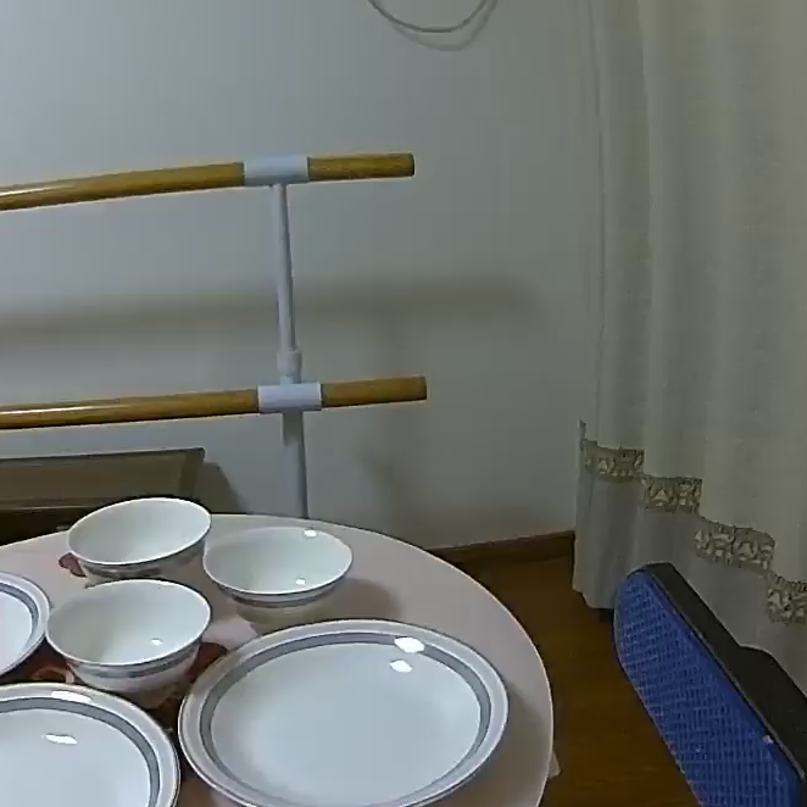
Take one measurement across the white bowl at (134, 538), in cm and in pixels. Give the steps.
True span ≈ 12.3 cm
Edge pixels: (72, 553), (210, 521)
Apparent span = √((210 - 72)² + (553 - 521)²) = 142 px
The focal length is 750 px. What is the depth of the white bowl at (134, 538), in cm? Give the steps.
Depth = focal length × true span / apparent span = 750 × 12.3 / 142 = 65.0 cm
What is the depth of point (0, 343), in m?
1.804
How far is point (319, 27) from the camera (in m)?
1.680
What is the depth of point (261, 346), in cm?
184.0
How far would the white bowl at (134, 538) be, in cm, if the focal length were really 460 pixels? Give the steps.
Depth = focal length × true span / apparent span = 460 × 12.3 / 142 = 39.8 cm
